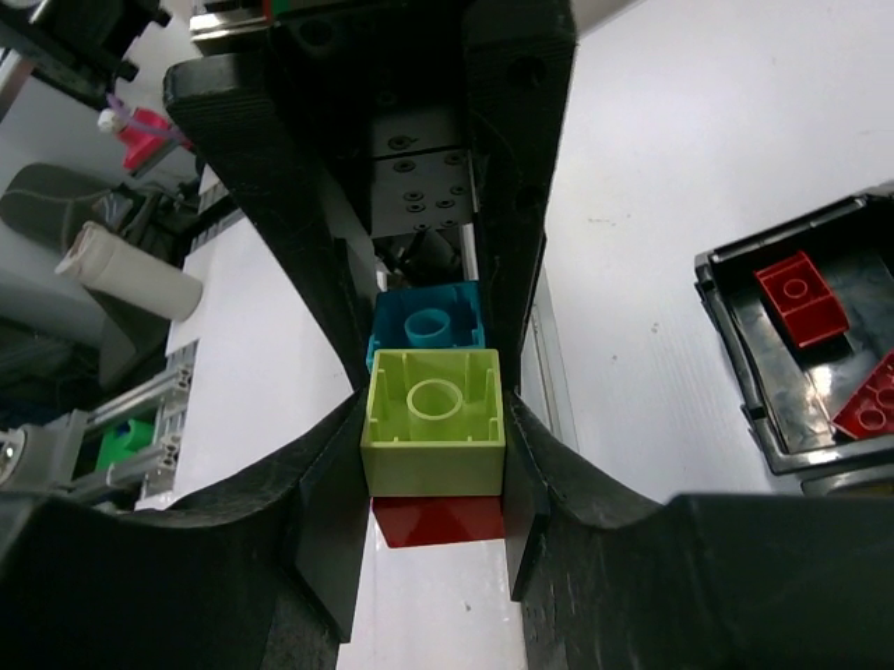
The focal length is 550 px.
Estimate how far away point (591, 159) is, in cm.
55.7
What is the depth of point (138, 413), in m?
0.864
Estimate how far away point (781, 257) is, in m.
0.383
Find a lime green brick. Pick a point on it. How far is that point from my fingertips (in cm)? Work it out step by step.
Where the fingertips would meet: at (437, 401), depth ~ 14.9 cm
Lime green brick: at (433, 429), depth ~ 12.6 cm
Ahead = object depth - fingertip depth = 12.6 - 14.9 = -2.3 cm
Right of the fingertips ~ 0.0 cm
Down from the fingertips ~ 0.3 cm
Total distance = sqrt(ahead**2 + right**2 + down**2) = sqrt((-2.3)**2 + 0.0**2 + 0.3**2) = 2.3 cm
